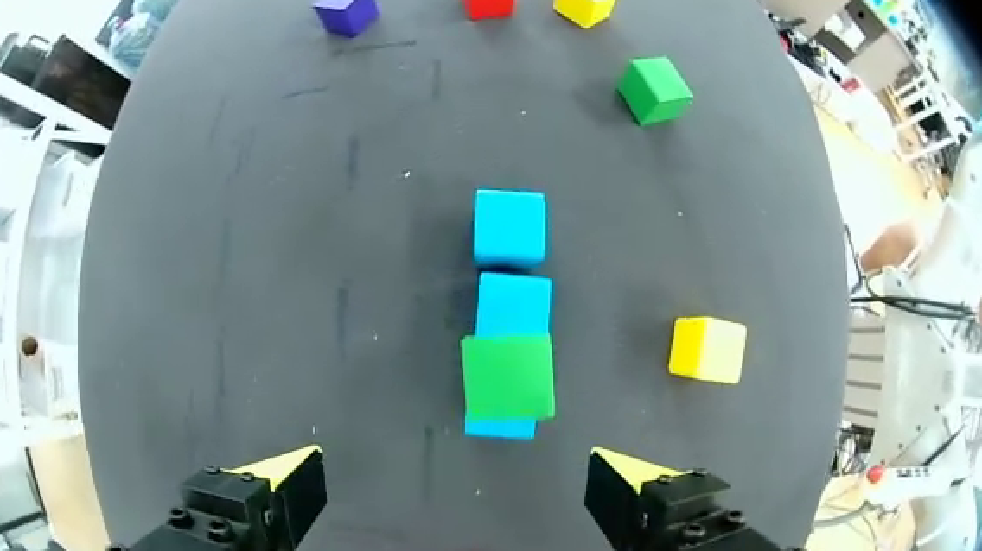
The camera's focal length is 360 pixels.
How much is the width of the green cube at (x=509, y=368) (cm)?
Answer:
3.0
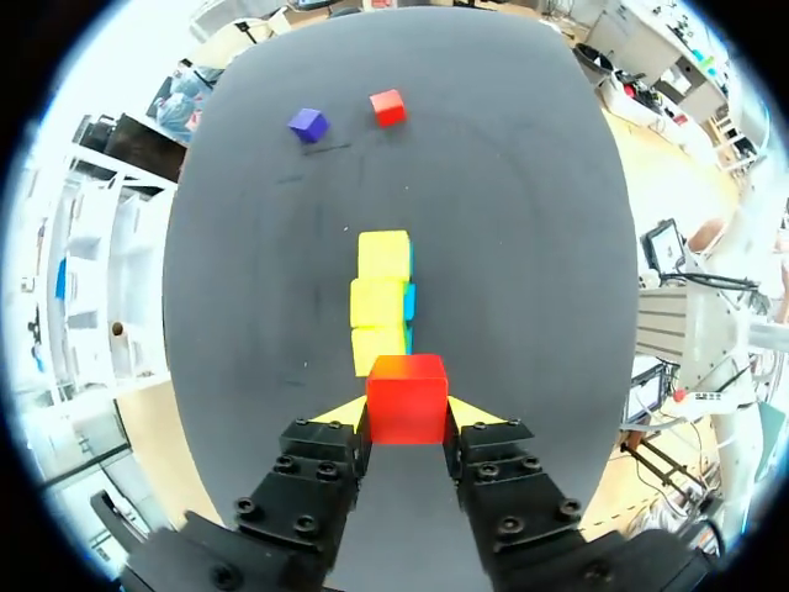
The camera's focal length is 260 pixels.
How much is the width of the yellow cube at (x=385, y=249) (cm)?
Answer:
3.3
